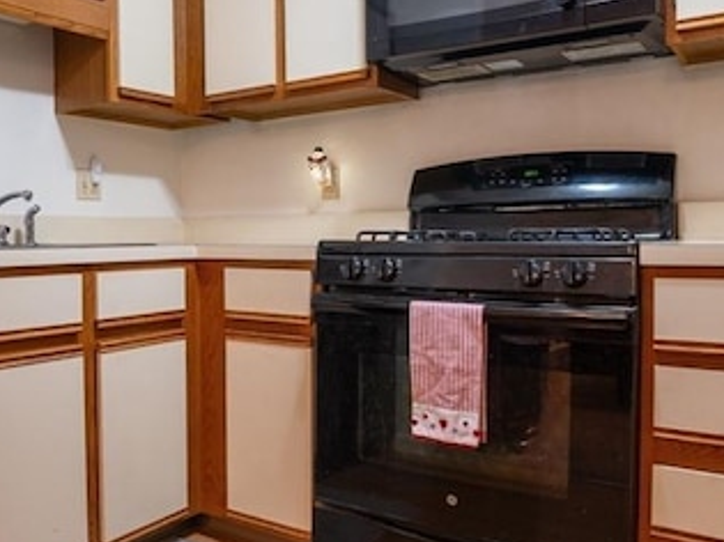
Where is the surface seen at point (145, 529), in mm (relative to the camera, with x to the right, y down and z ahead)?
(-634, 753, 2032)

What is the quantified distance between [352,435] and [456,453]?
28cm

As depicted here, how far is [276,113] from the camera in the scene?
8.46 ft

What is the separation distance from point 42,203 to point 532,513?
5.67 feet

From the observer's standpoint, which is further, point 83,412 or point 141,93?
point 141,93

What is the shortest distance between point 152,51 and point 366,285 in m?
1.13

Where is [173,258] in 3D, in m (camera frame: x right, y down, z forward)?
(-0.57, -0.04, 2.09)

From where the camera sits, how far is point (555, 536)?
1683 mm

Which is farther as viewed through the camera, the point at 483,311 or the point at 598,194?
the point at 598,194

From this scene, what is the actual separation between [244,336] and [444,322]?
652 millimetres

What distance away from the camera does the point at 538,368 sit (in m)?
1.70

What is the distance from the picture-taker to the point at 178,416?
7.01 feet

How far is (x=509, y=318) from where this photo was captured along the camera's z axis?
170 centimetres

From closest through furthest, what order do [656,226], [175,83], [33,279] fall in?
[33,279] < [656,226] < [175,83]

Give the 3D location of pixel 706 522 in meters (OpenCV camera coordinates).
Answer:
(0.67, 0.50, 1.59)

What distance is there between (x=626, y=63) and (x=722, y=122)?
0.95 ft

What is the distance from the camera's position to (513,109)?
226cm

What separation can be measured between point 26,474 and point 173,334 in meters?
0.60

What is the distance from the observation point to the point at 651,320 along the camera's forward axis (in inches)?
64.0

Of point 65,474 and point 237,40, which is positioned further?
point 237,40

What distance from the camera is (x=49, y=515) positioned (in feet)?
5.66

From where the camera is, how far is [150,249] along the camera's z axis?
2.01 metres

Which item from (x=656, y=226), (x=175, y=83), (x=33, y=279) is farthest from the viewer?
(x=175, y=83)
